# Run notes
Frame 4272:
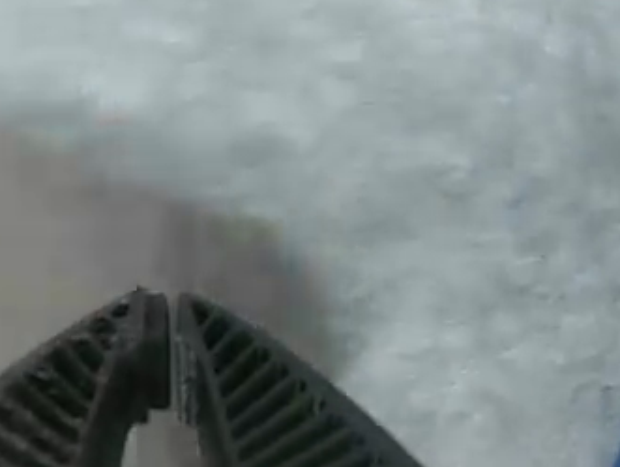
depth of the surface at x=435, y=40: 0.169 meters
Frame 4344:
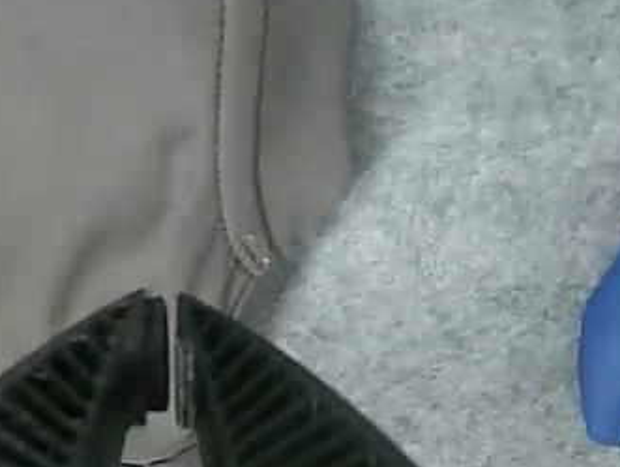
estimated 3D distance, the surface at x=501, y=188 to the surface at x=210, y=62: 0.070 meters
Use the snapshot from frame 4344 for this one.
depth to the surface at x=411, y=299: 0.203 meters
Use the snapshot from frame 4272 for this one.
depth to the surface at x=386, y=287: 0.176 meters
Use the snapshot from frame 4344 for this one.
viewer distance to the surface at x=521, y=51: 0.178 meters
